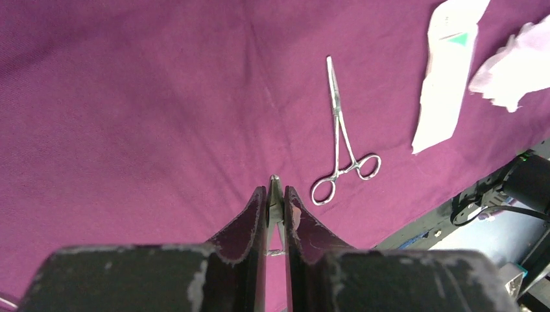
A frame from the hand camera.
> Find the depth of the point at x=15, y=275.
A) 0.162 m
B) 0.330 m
A) 0.162 m
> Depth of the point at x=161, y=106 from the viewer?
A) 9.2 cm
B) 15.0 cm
B) 15.0 cm
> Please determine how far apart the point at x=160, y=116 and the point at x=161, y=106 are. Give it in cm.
0.6 cm
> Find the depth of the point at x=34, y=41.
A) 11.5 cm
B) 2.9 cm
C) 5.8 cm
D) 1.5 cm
A) 11.5 cm
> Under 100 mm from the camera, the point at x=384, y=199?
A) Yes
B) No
B) No
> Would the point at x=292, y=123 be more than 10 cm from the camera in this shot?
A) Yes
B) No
A) Yes
